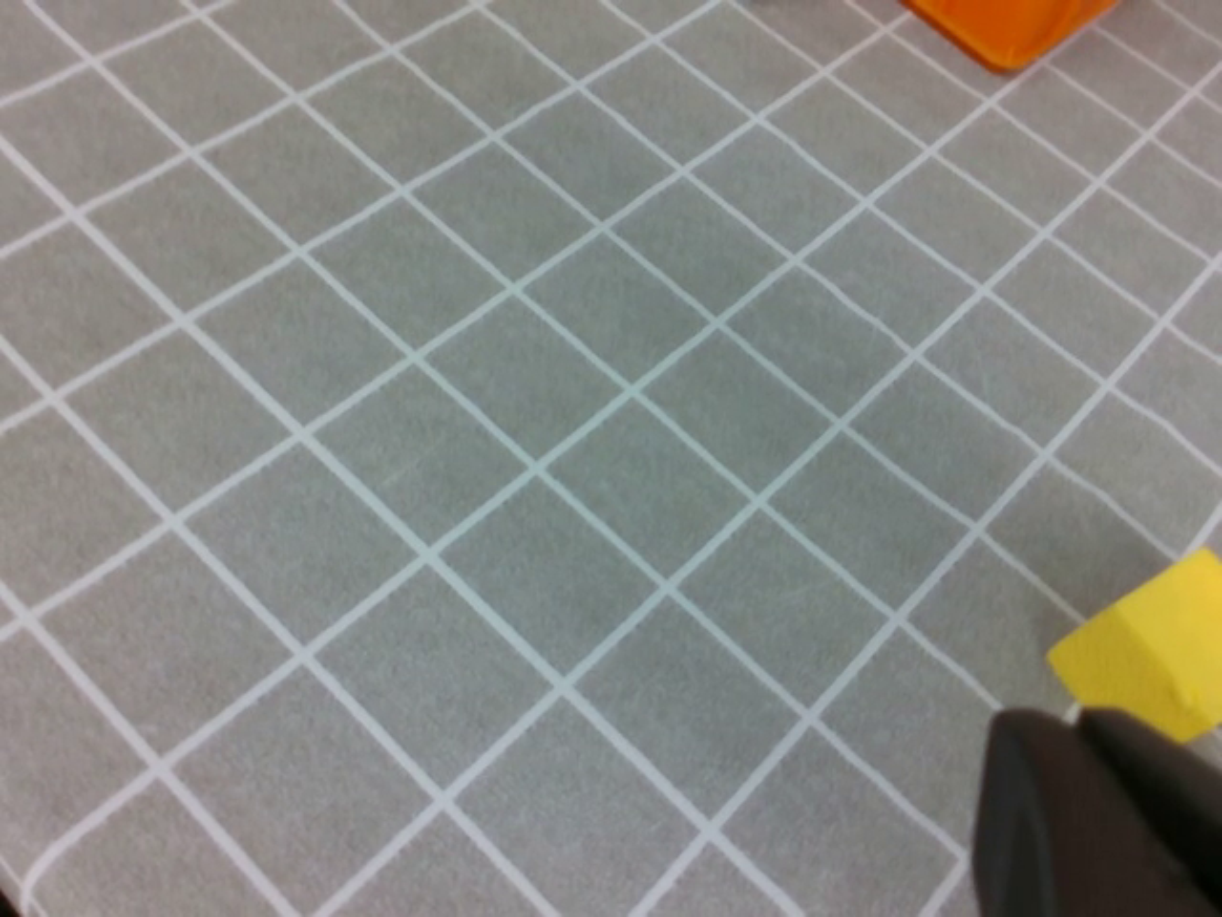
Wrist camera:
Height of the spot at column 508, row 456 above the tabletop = 0 mm.
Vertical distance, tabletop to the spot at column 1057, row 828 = 182 mm.
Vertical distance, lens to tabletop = 262 mm.
